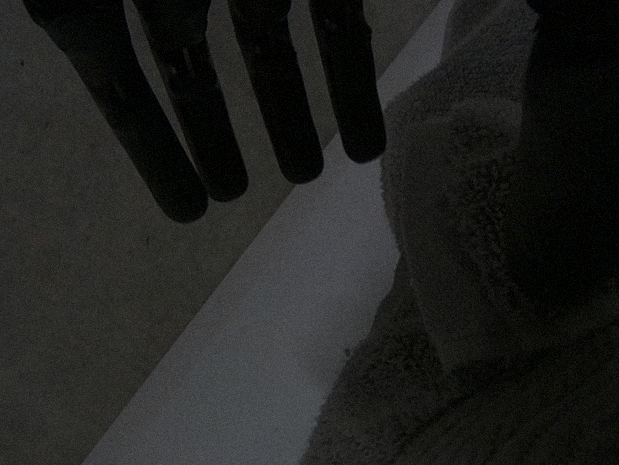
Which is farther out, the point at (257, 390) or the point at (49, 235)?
the point at (49, 235)
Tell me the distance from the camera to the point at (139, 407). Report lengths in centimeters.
roughly 49.1 cm
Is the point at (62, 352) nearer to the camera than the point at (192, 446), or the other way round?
the point at (192, 446)
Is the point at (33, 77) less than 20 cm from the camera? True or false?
false
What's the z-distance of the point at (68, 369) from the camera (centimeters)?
roughly 54.6 cm
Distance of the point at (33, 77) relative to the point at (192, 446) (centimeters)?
roughly 44.5 cm
